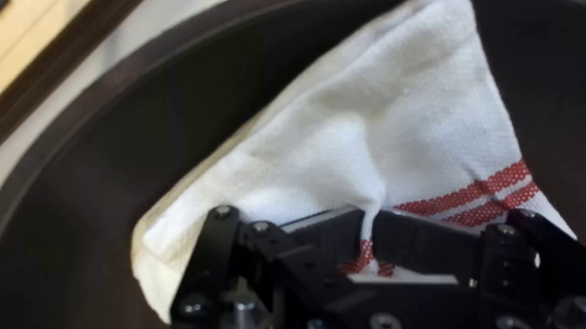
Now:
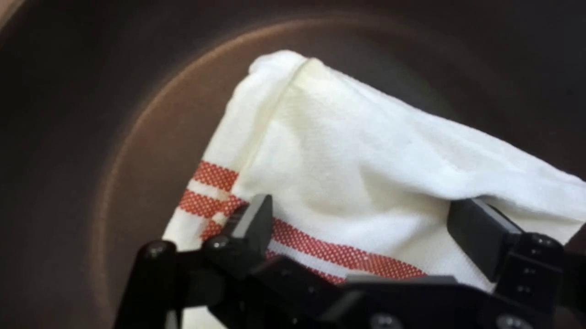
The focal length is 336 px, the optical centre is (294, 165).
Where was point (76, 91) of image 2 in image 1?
[80, 230]
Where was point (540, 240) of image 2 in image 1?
on the gripper
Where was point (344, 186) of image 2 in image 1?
hidden
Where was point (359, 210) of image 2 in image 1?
hidden
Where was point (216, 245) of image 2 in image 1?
on the gripper
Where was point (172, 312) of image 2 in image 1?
on the gripper
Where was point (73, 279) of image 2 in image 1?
out of view
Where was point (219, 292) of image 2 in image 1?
on the gripper
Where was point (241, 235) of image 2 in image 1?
on the gripper
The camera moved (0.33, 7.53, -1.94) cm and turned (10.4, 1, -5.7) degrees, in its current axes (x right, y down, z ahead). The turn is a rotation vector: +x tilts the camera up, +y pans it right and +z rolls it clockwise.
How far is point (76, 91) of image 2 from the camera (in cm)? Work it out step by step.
Same point in image 1: (80, 230)
Lens distortion: small
Corrected for the turn = (80, 230) rotated by (-10.4, -1, 5.7) degrees = (52, 274)
Disparity in y = 274 - 91 = 183 px
Pixels from centre = 274 - 165 = 109 px
Depth = (focal length × move down - pixels from centre × move ahead) / disparity = (336 × 7.53 - 109 × (-1.94)) / 183 = (2530.08 - (-211.46)) / 183 = 2741.54 / 183 = 15.0 cm
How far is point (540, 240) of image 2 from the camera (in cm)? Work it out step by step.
Same point in image 1: it moves with the camera, so can't triangulate
Depth ≈ 10.8 cm
